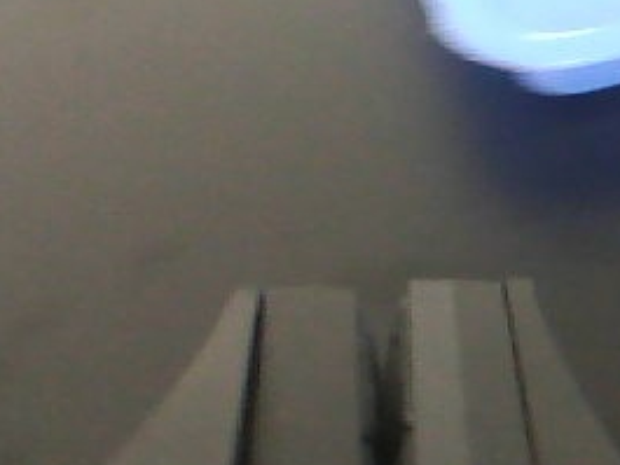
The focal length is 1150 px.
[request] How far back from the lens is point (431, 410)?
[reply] approx. 9.4 centimetres
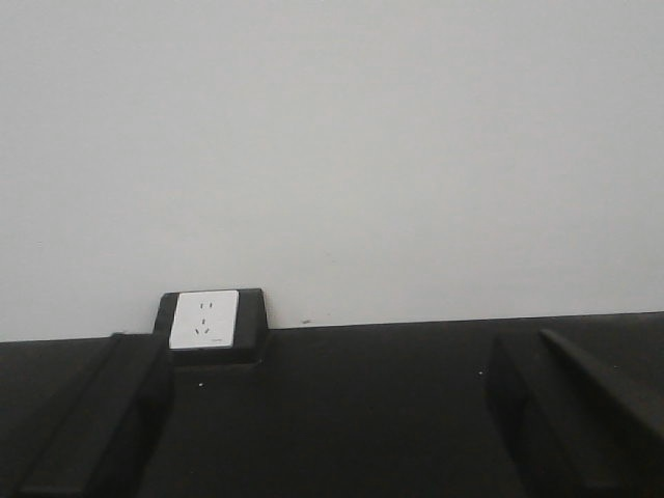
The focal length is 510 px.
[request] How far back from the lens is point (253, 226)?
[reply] approx. 72.8 centimetres
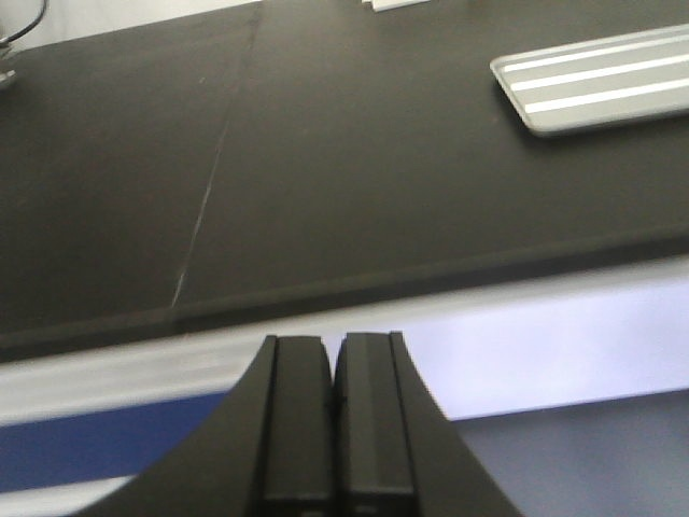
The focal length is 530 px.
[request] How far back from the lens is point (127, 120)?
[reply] approx. 59.8 centimetres
